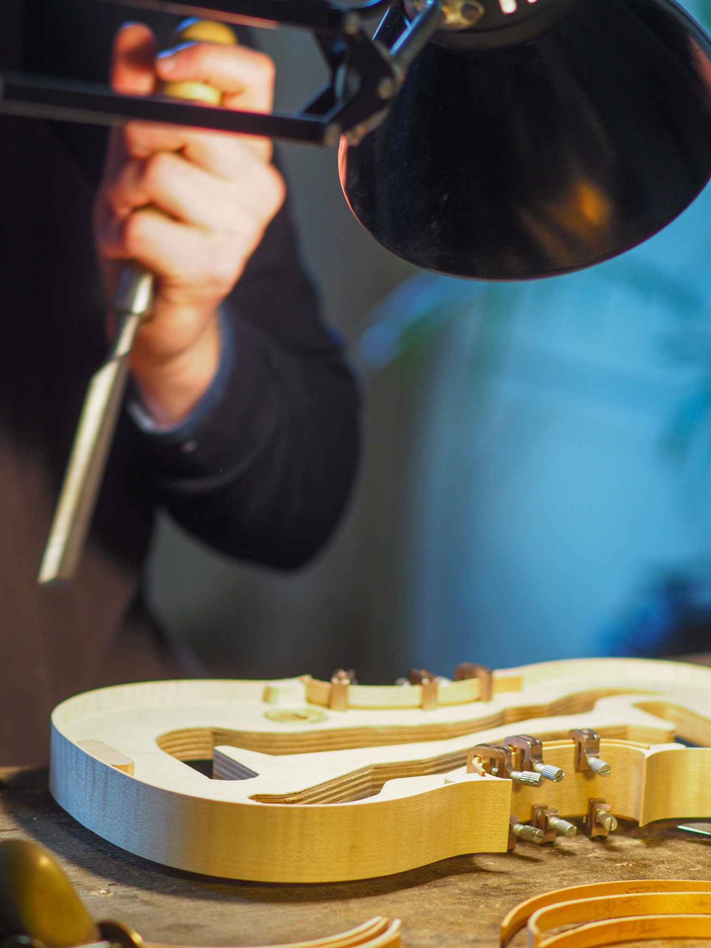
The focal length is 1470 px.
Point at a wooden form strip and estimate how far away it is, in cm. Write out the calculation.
Pixel: (405, 694)
Edge pixels: (306, 698), (520, 688)
Size in pixels = √((520 - 306)² + (698 - 688)²) = 214 px
True size ≈ 11.1 cm
Depth = focal length × true size / size in pixels = 1470 × 11.1 / 214 = 76.2 cm
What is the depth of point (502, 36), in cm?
63.6
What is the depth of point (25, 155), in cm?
97.6
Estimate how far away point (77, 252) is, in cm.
101.0
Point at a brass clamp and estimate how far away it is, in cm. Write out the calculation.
Pixel: (499, 764)
Edge pixels: (468, 753), (540, 781)
Size in pixels = √((540 - 468)² + (781 - 753)²) = 77 px
True size ≈ 3.5 cm
Depth = focal length × true size / size in pixels = 1470 × 3.5 / 77 = 66.8 cm
